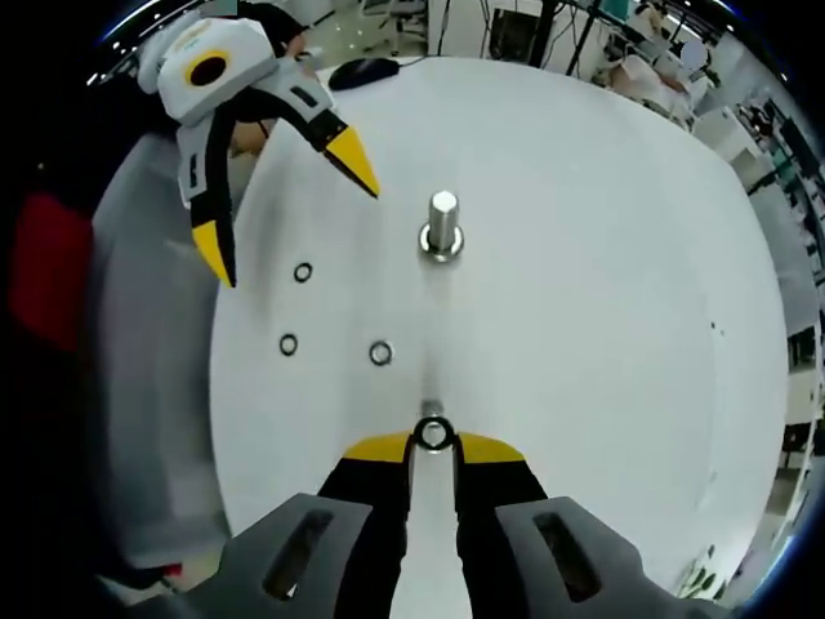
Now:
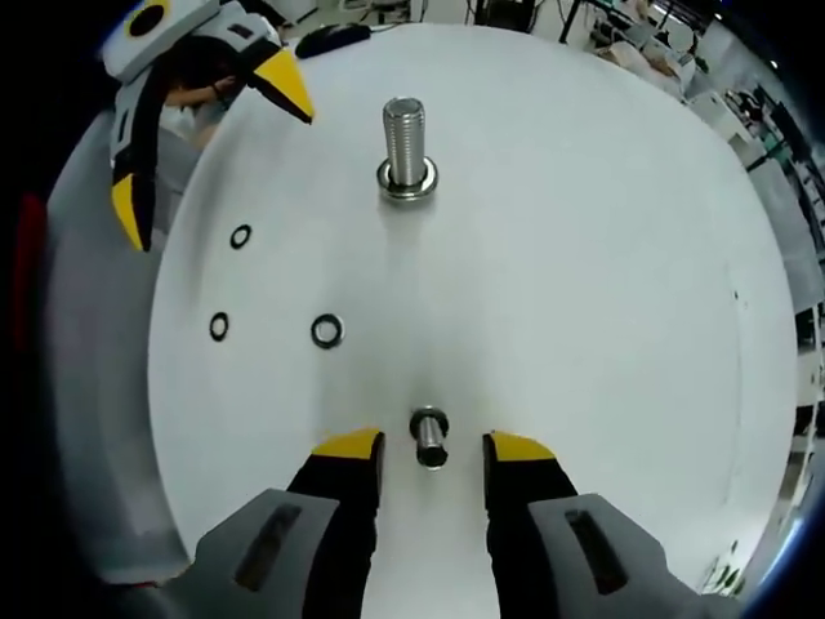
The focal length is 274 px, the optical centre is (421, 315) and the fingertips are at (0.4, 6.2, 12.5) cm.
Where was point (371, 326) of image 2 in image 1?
[413, 351]
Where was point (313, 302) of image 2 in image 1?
[369, 330]
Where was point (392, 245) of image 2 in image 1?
[429, 293]
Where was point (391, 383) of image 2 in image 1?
[427, 395]
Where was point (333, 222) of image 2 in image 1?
[383, 269]
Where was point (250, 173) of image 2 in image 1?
[305, 215]
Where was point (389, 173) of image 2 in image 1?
[428, 237]
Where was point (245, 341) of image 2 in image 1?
[313, 357]
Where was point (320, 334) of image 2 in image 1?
[375, 355]
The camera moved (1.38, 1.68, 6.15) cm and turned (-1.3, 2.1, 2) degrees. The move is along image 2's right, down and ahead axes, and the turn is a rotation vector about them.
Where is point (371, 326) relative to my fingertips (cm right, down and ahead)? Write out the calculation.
Match in image 1: (413, 351)
Lens distortion: small
Without the rotation = (413, 351) rotated by (1.3, -2.1, -2) degrees = (404, 345)
Parallax in x = 404 − 371 = 33 px
Pixels from centre = 404 − 421 = -17 px
Depth = (focal length × move right − pixels from centre × move ahead) ÷ parallax = (274 × 1.38 − (-17) × 6.15) ÷ 33 = (378.12 − (-104.55)) ÷ 33 = 482.67 ÷ 33 = 14.6 cm
Right of the camera = (x − centre x) × depth ÷ focal length = (371 − 421) × 14.6 ÷ 274 = -2.7 cm
Down from the camera = (y − centre y) × depth ÷ focal length = (326 − 315) × 14.6 ÷ 274 = 0.6 cm
Offset = (right, down, depth) − fingertips = (-2.7, 0.6, 14.6) − (0.4, 6.2, 12.5) = (-3.1, -5.6, 2.1) cm
Between the fingers? no
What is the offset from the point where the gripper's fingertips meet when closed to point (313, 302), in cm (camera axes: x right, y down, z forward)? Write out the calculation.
Match in image 1: (369, 330)
Lens distortion: too large to triangulate
Depth by eye ≈ 14.4 cm
Right of the camera ≈ -6.0 cm
Down from the camera ≈ -0.7 cm
Offset = (right, down, depth) − fingertips = (-6.0, -0.7, 14.4) − (0.4, 6.2, 12.5) = (-6.4, -6.9, 1.9) cm
Between the fingers? no
